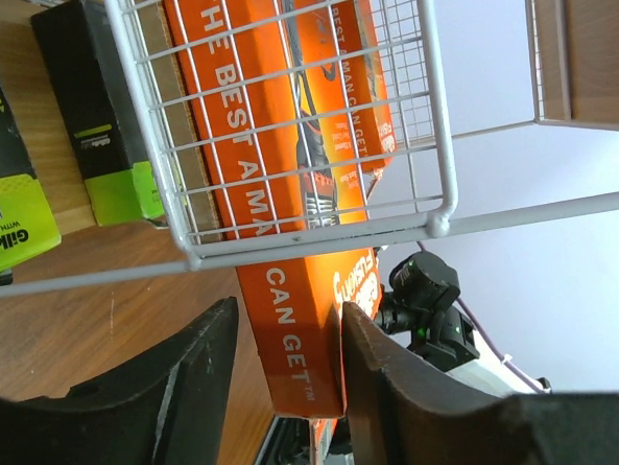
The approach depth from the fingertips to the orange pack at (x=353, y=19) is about 206 millimetres.
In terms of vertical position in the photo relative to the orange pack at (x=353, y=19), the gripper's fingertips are further down.
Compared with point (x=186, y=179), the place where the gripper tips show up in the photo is lower.
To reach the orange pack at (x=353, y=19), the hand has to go right.
